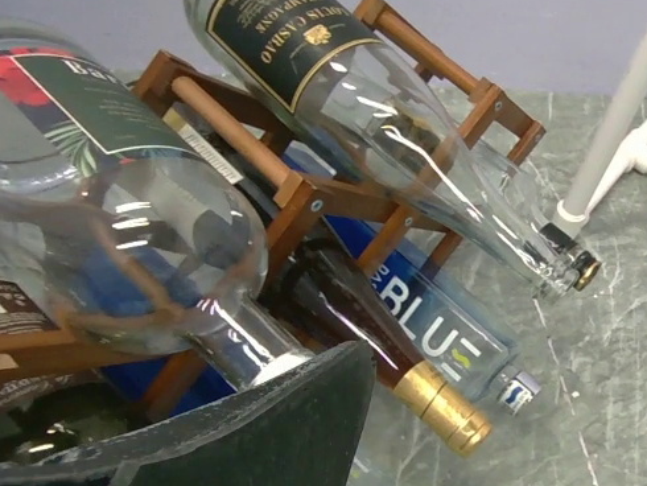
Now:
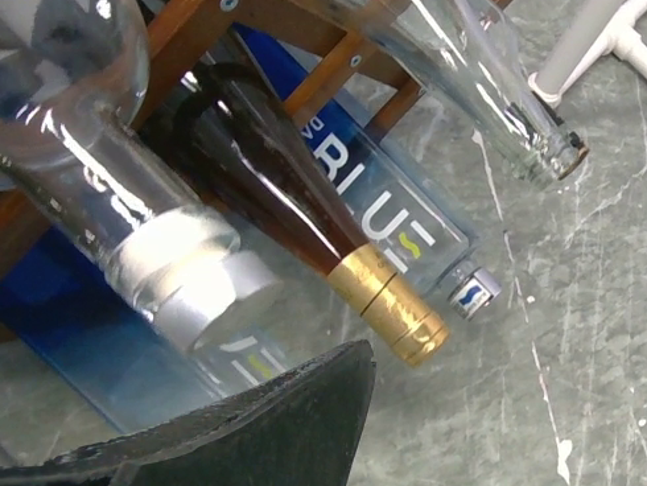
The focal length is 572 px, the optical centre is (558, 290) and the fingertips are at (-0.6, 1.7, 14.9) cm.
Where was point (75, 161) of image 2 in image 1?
[225, 327]
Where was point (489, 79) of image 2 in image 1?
[504, 228]
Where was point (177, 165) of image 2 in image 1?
[283, 317]
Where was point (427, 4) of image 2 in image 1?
[454, 177]
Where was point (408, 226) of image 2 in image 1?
[458, 342]
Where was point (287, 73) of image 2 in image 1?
[361, 236]
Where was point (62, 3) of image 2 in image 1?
[215, 223]
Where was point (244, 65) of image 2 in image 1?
[328, 238]
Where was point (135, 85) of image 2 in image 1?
[260, 269]
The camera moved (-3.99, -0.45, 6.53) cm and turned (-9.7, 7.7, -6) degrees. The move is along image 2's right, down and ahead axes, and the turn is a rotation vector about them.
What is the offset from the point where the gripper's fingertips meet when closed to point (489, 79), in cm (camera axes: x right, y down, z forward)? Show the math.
Match in image 1: (504, 228)
Lens distortion: small
Without the rotation = (504, 228) rotated by (9.7, -7.7, 6) degrees = (434, 115)
Disparity in x = 434 - 489 = -55 px
Pixels from centre = 434 - 558 = -124 px
Depth = (focal length * move right - pixels from centre * move ahead) / disparity = (572 * (-3.99) - (-124) * 6.53) / (-55) = (-2282.28 - (-809.72)) / (-55) = -1472.56 / (-55) = 26.8 cm
Right of the camera = (x - centre x) * depth / focal length = (489 - 558) * 26.8 / 572 = -3.2 cm
Down from the camera = (y - centre y) * depth / focal length = (79 - 290) * 26.8 / 572 = -9.9 cm
From the fingertips = (right, down, depth) - fingertips = (-3.2, -9.9, 26.8) - (-0.6, 1.7, 14.9) = (-2.6, -11.6, 11.9) cm
If I closed now, would that point be between the fingertips? no
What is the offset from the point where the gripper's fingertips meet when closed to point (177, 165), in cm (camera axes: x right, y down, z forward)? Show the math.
Match in image 1: (283, 317)
Lens distortion: small
Without the rotation = (283, 317) rotated by (9.7, -7.7, 6) degrees = (181, 182)
Disparity in y = 182 - 165 = 17 px
Pixels from centre = 182 - 290 = -108 px
Depth = (focal length * move down - pixels from centre * move ahead) / disparity = (572 * (-0.45) - (-108) * 6.53) / 17 = (-257.4 - (-705.24)) / 17 = 447.84 / 17 = 26.3 cm
Right of the camera ~ -17.7 cm
Down from the camera ~ -5.8 cm
From the fingertips = (right, down, depth) - fingertips = (-17.7, -5.8, 26.3) - (-0.6, 1.7, 14.9) = (-17.1, -7.5, 11.4) cm
If I closed now, would that point be between the fingertips? no
